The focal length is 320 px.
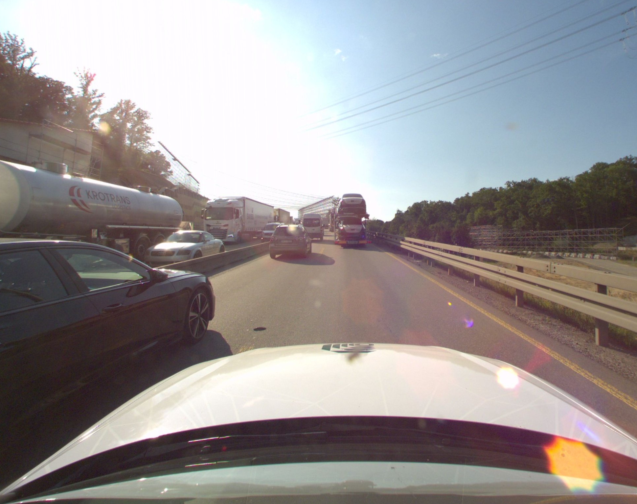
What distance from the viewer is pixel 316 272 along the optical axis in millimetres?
10505

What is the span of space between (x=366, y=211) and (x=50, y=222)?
16.2 meters

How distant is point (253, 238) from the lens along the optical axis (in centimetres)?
3142

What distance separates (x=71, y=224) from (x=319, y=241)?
69.7ft

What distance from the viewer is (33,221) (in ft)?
32.0

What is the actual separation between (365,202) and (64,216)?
1526 cm

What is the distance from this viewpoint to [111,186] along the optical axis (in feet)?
43.3

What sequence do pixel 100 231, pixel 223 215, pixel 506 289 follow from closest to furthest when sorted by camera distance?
pixel 506 289, pixel 100 231, pixel 223 215

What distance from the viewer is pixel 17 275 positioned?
7.87ft

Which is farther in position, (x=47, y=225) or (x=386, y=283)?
(x=47, y=225)

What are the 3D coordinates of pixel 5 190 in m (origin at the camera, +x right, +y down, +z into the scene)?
(-8.24, -1.65, 9.07)

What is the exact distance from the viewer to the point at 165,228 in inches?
629

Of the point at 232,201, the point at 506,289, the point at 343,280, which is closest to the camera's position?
the point at 506,289

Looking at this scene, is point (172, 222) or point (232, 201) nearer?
point (172, 222)

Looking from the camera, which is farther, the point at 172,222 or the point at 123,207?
the point at 172,222

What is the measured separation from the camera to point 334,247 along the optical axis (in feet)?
72.7

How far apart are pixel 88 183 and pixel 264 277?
24.6ft

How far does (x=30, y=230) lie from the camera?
996cm

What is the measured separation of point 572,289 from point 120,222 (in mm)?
14473

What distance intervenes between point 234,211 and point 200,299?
2230cm

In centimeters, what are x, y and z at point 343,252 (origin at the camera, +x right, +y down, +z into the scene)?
(148, 4, 1795)

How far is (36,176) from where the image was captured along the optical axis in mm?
9760

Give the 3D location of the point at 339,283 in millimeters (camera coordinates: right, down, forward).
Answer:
(591, 805, 8533)
